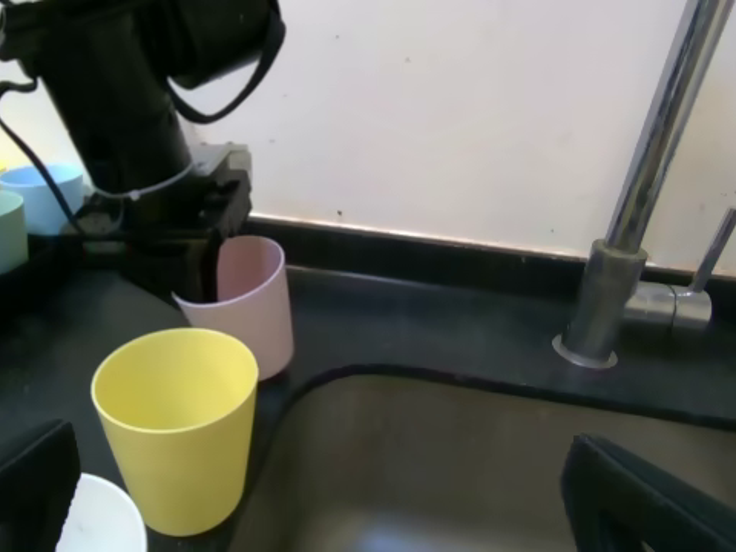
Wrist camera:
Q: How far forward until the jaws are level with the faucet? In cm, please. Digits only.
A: 23.4
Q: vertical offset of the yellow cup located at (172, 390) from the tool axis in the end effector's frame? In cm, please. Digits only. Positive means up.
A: -10.5
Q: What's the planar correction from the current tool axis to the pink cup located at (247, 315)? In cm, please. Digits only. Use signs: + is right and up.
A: [-5.1, -8.9]
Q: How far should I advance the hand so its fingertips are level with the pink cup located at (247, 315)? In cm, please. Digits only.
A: 18.5
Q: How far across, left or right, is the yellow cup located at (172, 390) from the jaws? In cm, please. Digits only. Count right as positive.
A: -8.5
